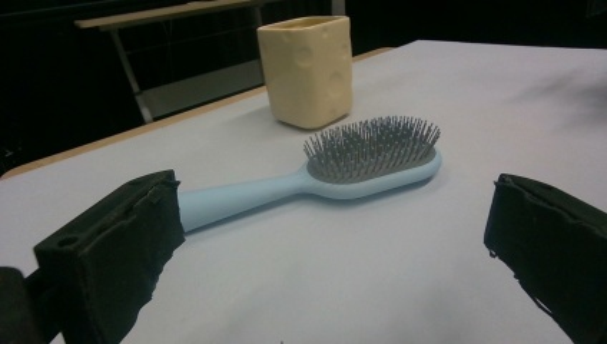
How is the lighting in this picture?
The lighting is fairly dim, with a dark background behind the table.
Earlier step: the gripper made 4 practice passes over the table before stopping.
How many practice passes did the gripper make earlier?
4 passes.
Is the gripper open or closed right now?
It's open.
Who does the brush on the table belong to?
Can't tell from the photo.
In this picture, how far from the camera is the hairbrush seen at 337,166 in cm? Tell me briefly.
About 23.9 centimetres from the camera.
